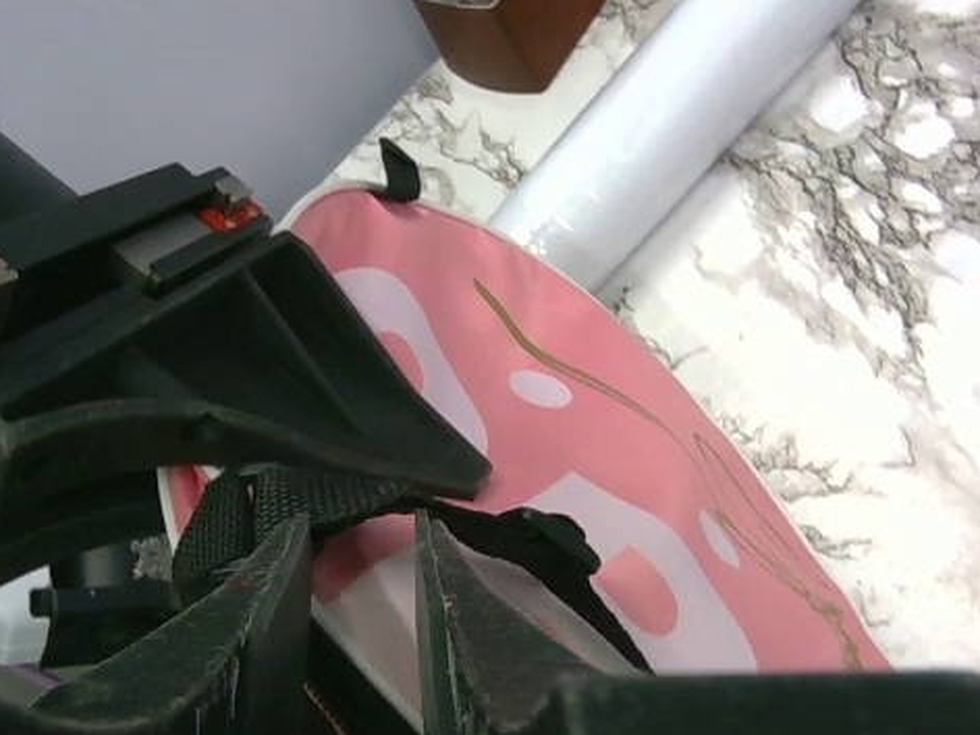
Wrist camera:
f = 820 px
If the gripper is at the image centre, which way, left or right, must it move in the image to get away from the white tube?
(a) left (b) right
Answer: (a) left
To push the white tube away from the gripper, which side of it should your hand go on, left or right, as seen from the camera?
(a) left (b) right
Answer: (a) left
